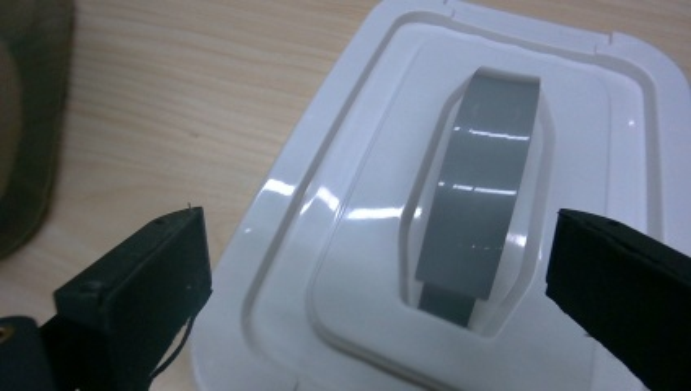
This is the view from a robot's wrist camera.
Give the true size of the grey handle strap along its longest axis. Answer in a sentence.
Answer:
Based on the photo, the length of the grey handle strap is estimated at 9.4 cm.
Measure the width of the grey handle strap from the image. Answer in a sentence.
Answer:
The physical width of the grey handle strap comes out to 2.4 cm.
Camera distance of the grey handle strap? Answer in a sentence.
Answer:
The image puts the grey handle strap at a depth of 11.4 cm.
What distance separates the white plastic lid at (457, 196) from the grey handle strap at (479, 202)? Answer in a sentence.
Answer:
A straight line from the white plastic lid to the grey handle strap would be 0.7 cm long.
